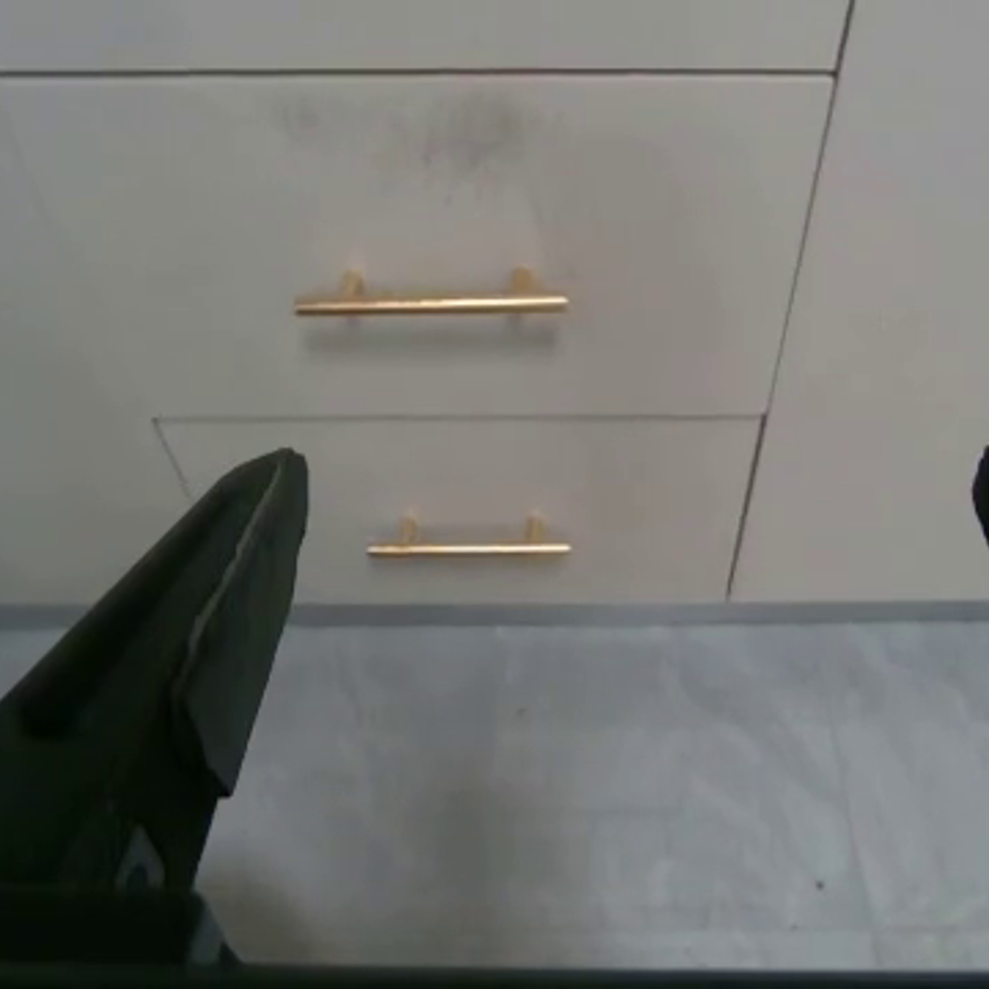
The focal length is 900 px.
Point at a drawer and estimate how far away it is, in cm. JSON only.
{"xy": [234, 188], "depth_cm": 47.4}
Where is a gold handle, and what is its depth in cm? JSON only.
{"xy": [526, 300], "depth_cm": 51.5}
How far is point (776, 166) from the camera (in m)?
0.475
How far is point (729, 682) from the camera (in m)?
0.804
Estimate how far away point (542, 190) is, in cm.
48.2
